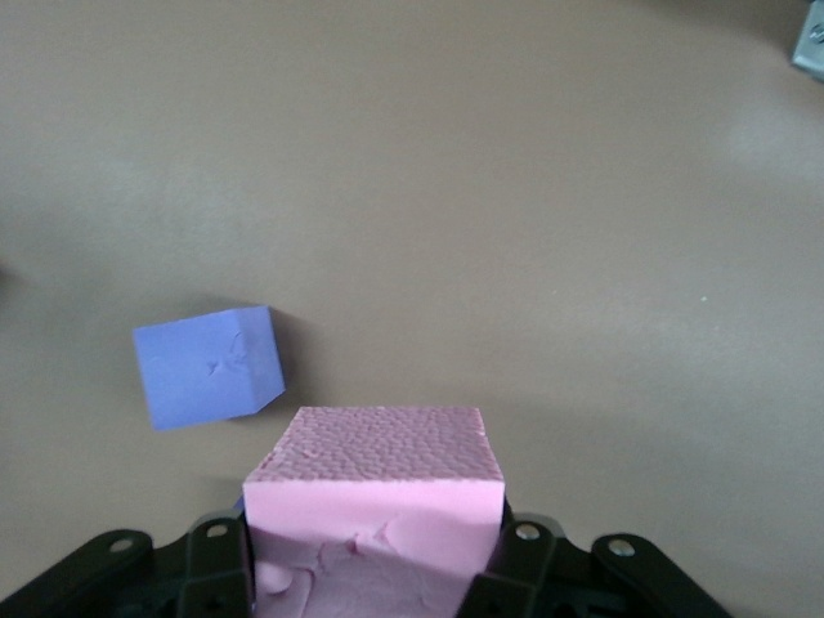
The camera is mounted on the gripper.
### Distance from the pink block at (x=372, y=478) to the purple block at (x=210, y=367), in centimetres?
Just about 19.6 cm.

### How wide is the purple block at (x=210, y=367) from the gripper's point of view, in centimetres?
It measures about 8.1 cm.

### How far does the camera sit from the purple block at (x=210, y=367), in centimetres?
It's 27.7 cm away.

